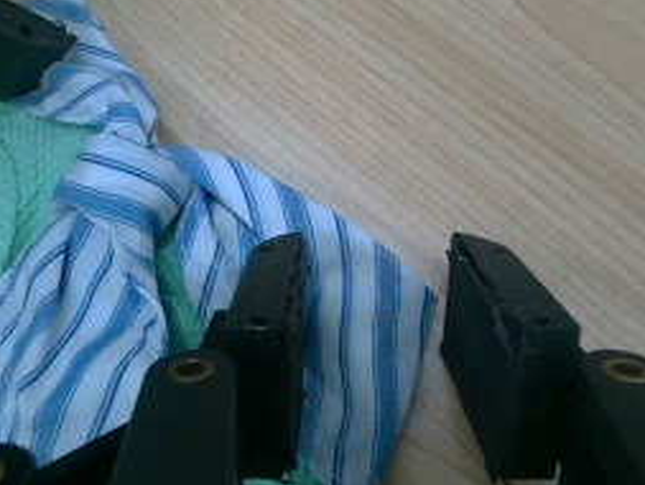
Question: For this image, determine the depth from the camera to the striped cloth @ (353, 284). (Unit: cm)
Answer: 9.2cm

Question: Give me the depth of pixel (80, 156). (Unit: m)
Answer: 0.105m

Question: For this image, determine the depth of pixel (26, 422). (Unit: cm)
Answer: 8.9cm

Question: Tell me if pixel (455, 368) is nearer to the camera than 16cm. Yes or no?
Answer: Yes

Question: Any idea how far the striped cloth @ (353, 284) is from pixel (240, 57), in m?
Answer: 0.074m

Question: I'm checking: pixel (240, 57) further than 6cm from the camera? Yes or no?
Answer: Yes

